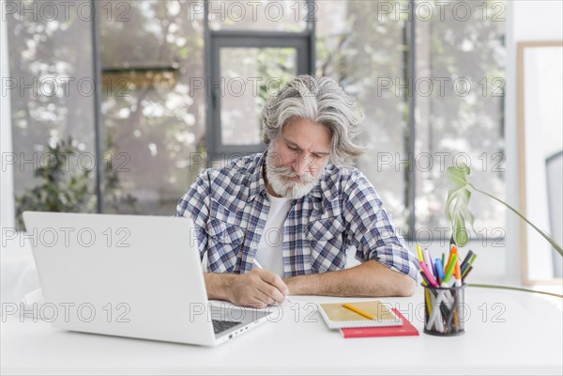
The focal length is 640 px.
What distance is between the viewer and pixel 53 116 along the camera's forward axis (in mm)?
5473

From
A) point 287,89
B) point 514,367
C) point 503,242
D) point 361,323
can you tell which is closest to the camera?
point 514,367

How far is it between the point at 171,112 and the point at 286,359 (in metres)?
4.68

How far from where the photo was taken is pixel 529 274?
406cm

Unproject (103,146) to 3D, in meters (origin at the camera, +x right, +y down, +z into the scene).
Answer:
(-1.54, -0.36, 5.57)

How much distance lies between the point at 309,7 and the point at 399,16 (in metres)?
0.75

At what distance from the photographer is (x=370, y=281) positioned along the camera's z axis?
185 centimetres

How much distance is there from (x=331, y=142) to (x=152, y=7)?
4021 millimetres

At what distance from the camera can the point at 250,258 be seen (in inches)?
85.8

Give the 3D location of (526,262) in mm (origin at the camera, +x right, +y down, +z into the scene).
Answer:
(1551, 472, 4066)

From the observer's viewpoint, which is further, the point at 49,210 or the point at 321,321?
the point at 49,210

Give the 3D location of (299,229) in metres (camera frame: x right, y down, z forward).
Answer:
(0.06, 0.14, 2.19)

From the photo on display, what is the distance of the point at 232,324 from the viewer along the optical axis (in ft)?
4.60

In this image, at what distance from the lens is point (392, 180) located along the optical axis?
5.46 meters

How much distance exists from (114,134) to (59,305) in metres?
4.43

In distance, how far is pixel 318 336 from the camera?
136cm

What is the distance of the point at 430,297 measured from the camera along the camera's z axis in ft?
4.46

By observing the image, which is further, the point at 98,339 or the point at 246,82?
the point at 246,82

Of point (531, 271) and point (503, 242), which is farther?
point (503, 242)

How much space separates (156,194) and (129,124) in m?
0.65

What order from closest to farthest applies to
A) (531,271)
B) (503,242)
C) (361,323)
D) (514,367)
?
(514,367) → (361,323) → (531,271) → (503,242)

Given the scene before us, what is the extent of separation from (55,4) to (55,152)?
4.17ft

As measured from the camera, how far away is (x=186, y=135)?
18.6ft
